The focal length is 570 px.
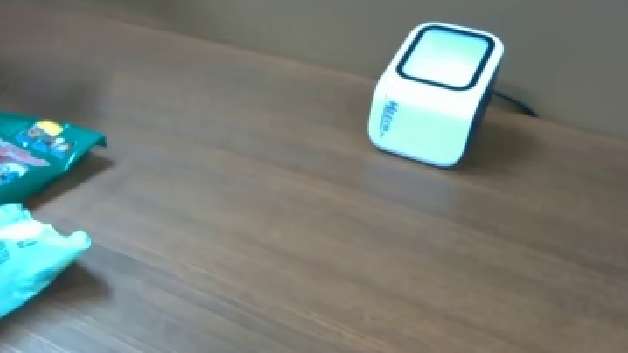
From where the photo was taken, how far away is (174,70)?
660mm

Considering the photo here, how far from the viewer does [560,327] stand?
33.9cm

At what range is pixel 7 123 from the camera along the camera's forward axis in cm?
49.0

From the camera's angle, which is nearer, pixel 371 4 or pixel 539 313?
pixel 539 313

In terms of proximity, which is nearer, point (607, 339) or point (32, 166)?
point (607, 339)

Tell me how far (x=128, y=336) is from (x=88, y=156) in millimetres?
220

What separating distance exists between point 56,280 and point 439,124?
315mm

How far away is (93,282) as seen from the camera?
35.7 centimetres

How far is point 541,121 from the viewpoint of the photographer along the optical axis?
23.24 inches

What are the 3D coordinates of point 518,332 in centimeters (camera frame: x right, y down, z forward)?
(12.4, 9.5, 33.4)

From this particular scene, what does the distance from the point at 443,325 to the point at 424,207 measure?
0.13 m

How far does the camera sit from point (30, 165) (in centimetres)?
43.9

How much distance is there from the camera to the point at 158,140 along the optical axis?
51.9 centimetres

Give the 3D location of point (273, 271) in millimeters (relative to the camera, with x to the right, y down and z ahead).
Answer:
(-26, 63, 372)

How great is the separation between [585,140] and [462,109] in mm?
171

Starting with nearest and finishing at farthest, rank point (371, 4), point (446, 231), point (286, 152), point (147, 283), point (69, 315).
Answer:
point (69, 315), point (147, 283), point (446, 231), point (286, 152), point (371, 4)

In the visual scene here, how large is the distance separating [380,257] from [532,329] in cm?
10.9

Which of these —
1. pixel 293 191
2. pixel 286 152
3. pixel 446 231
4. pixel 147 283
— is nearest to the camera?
pixel 147 283

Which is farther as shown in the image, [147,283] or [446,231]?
[446,231]

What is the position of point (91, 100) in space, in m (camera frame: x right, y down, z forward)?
(-0.225, -0.076, 0.586)

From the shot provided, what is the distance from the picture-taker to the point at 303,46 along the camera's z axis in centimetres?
70.0

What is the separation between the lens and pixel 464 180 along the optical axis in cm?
48.3

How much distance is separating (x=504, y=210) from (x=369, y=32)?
0.29 m
